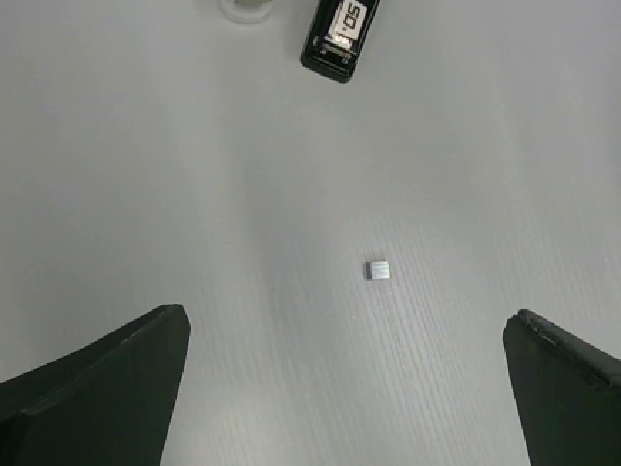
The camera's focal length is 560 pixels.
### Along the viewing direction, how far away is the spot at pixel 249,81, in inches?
Around 12.7in.

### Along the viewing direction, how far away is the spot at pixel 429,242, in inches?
Around 13.2in.

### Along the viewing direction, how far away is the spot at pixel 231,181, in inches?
Around 12.3in.

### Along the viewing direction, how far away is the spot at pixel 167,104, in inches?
Around 12.2in.

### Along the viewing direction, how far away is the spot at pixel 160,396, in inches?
Around 5.2in.

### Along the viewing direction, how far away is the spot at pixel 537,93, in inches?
Around 14.4in.

